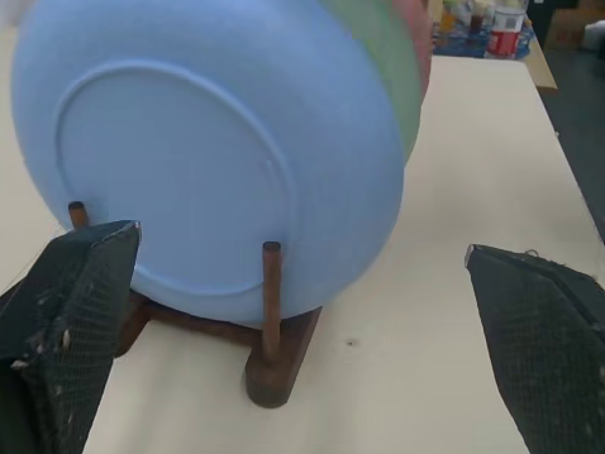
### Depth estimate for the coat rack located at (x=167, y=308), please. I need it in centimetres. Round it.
not in frame

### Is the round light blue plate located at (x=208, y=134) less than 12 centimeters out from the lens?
no

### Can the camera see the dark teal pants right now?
no

